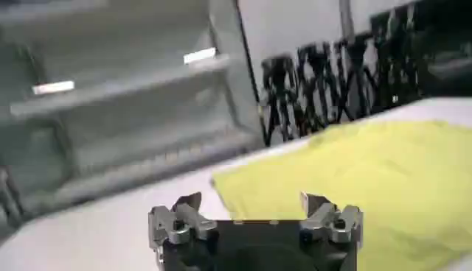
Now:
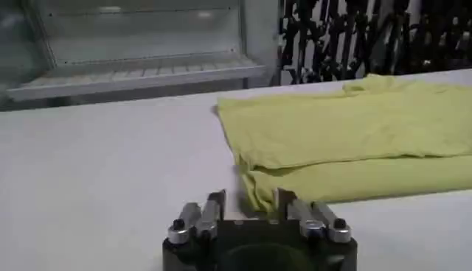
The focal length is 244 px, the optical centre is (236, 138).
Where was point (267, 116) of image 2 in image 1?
[249, 178]
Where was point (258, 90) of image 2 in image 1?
[244, 158]
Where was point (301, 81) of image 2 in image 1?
[290, 138]
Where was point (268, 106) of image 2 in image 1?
[250, 170]
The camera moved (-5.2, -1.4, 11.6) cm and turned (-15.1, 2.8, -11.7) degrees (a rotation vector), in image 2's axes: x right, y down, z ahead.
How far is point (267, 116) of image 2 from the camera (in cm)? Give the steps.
Match in image 1: (249, 178)
Lens distortion: small
Corrected for the turn = (249, 178) rotated by (15.1, -2.8, 11.7) degrees = (235, 114)
Shift in x = 235 - 267 = -32 px
Pixels from centre = 235 - 236 = -1 px
Depth = (focal length * move right - pixels from centre * move ahead) / shift = (244 * (-5.2) - (-1) * 11.6) / (-32) = (-1268.8 - (-11.6)) / (-32) = -1257.2 / (-32) = 39.3 cm
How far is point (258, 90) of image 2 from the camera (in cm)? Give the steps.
Match in image 1: (244, 158)
Lens distortion: small
Corrected for the turn = (244, 158) rotated by (15.1, -2.8, 11.7) degrees = (234, 94)
Shift in x = 234 - 258 = -24 px
Pixels from centre = 234 - 236 = -2 px
Depth = (focal length * move right - pixels from centre * move ahead) / shift = (244 * (-5.2) - (-2) * 11.6) / (-24) = (-1268.8 - (-23.2)) / (-24) = -1245.6 / (-24) = 51.9 cm
